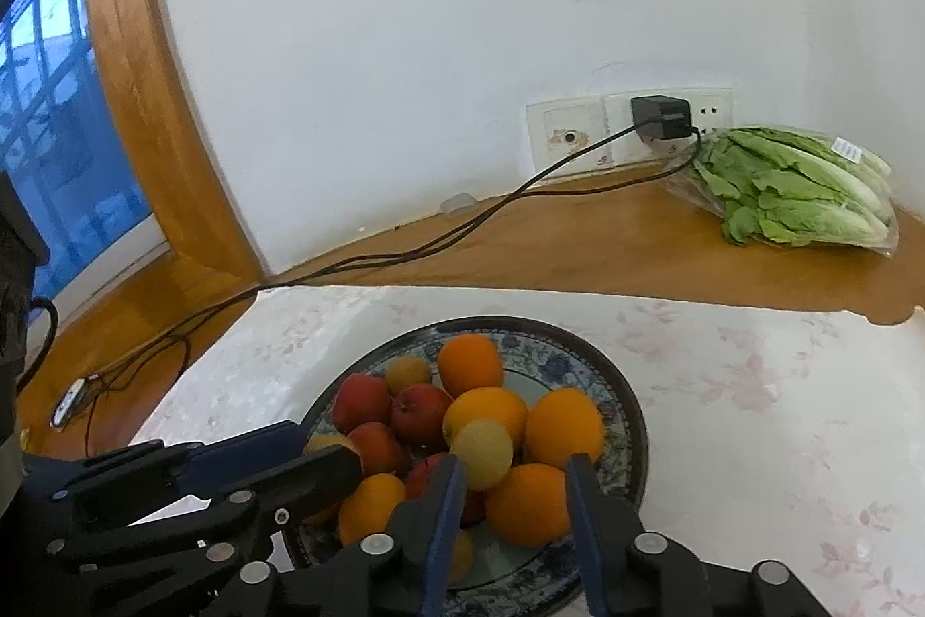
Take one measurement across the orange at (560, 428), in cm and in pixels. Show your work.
Physical span ≈ 3.1 cm
Endpoints: (525, 428), (604, 428)
Apparent span = 604 − 525 = 79 px
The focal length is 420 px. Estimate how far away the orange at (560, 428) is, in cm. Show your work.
Depth = focal length × physical span / apparent span = 420 × 3.1 / 79 = 16.5 cm
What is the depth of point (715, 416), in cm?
18.3
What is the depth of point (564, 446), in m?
0.153
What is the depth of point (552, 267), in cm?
31.1
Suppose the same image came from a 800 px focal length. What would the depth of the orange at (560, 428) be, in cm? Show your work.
Depth = focal length × physical span / apparent span = 800 × 3.1 / 79 = 31.4 cm
